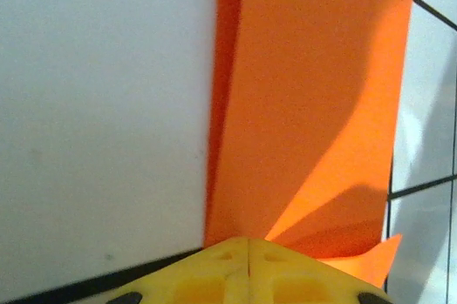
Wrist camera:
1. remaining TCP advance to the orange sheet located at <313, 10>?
around 4.9cm
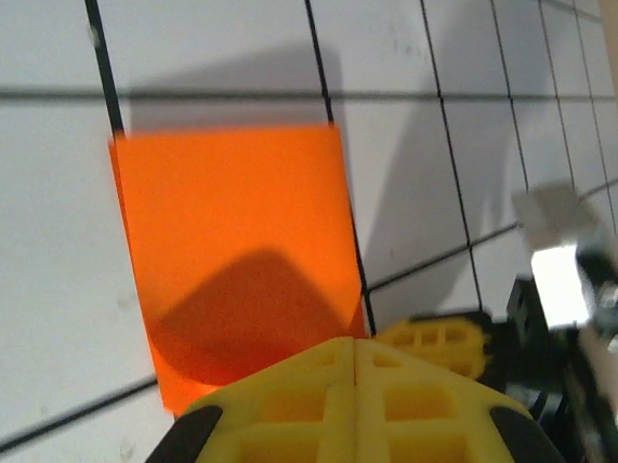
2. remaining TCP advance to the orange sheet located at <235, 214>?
around 8.1cm
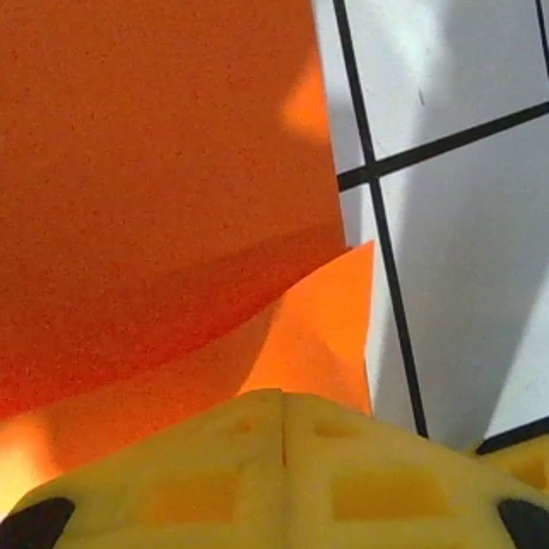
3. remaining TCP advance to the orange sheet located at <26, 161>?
around 2.0cm
